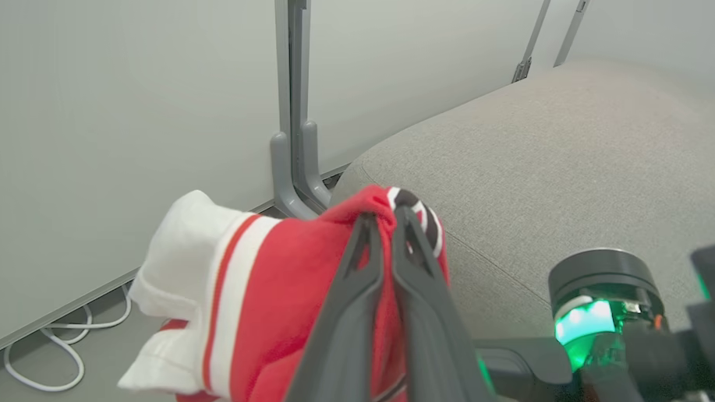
Input: how far away is point (19,138) from the camera in this shot
A) 0.485 m
B) 1.137 m
C) 1.741 m
D) 0.743 m
Output: A
Input: Roughly how far is point (674,194) from point (487,96) in the actual scene?
A) 0.385 m
B) 0.255 m
C) 0.579 m
Output: A
Input: please estimate depth for point (487,96)
A) 0.761 m
B) 1.107 m
C) 0.524 m
Output: A
Input: In this image, is point (140,241) over 0.28 m away from the camera?
A) Yes
B) No
Output: A
